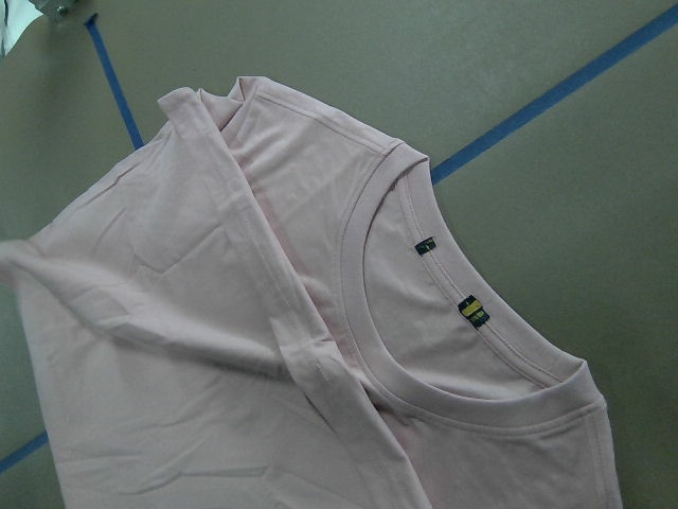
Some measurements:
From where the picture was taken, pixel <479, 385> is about 11 inches away.
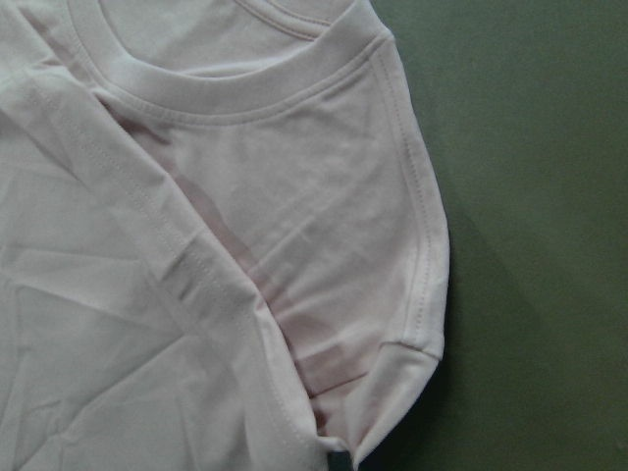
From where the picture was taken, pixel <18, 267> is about 9 inches away.
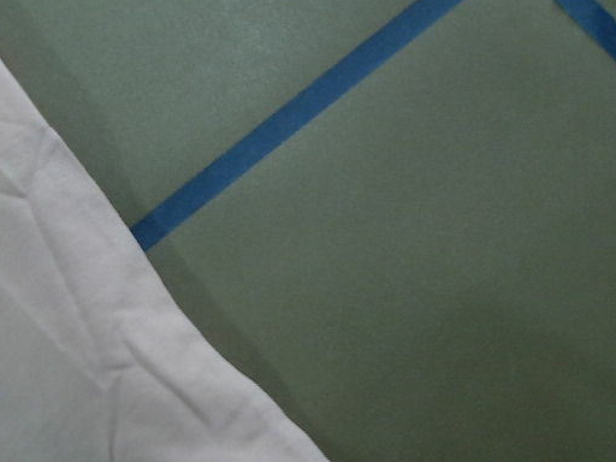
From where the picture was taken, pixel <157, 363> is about 6 inches away.
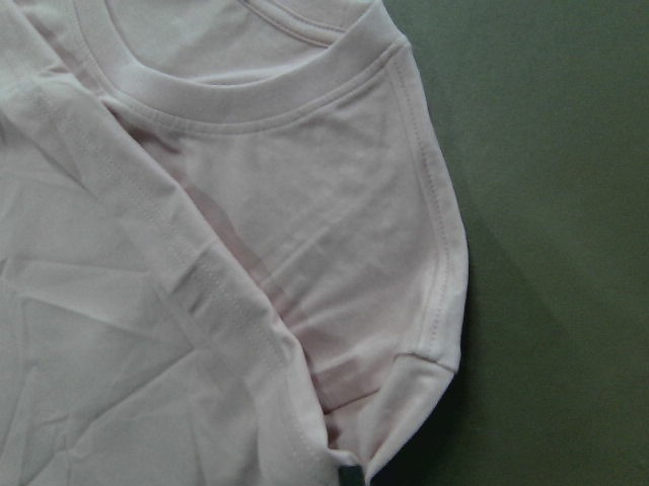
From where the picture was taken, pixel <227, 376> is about 8 inches away.
